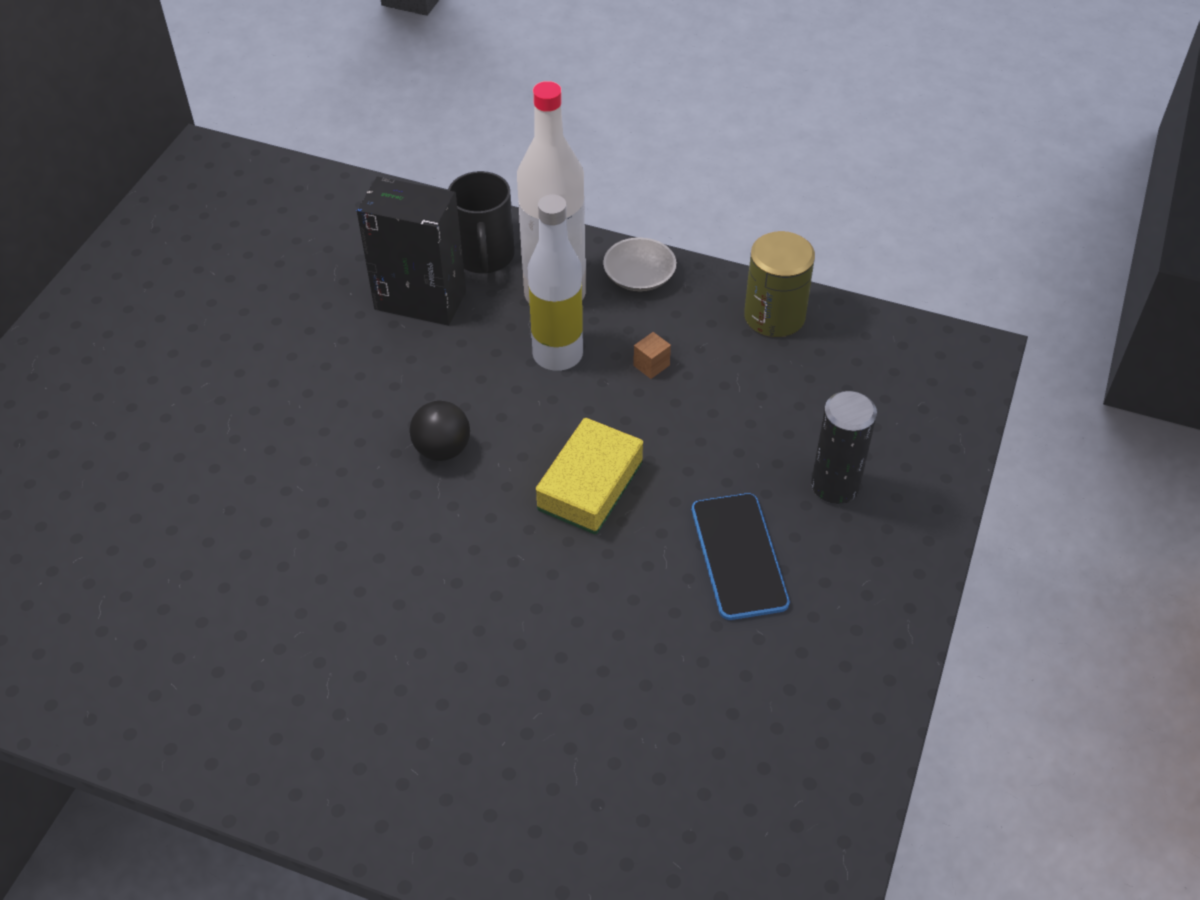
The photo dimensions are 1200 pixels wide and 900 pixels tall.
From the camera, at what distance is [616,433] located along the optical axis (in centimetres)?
155.9

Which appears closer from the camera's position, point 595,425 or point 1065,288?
point 595,425

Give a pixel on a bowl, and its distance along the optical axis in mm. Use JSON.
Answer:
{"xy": [639, 264], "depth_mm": 1776}

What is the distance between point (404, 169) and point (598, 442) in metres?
1.680

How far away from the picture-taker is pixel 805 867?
50.77 inches

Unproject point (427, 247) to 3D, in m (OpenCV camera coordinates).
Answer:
(-0.197, -0.231, 1.621)

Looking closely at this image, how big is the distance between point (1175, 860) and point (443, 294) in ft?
4.466

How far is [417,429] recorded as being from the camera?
60.81 inches

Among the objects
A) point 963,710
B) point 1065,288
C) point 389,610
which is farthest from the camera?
point 1065,288

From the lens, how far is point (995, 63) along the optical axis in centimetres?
329.3

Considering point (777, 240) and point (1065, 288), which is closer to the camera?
point (777, 240)

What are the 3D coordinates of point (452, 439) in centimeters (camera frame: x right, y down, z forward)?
(-16.0, -1.1, 154.3)

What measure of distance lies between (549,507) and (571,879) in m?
0.407

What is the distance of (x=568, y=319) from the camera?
160.9 centimetres

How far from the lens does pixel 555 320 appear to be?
5.263 feet

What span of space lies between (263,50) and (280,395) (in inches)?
76.56

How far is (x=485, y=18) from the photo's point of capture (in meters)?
3.410

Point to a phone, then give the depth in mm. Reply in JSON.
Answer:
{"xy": [739, 556], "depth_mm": 1494}

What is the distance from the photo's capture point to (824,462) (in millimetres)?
1501
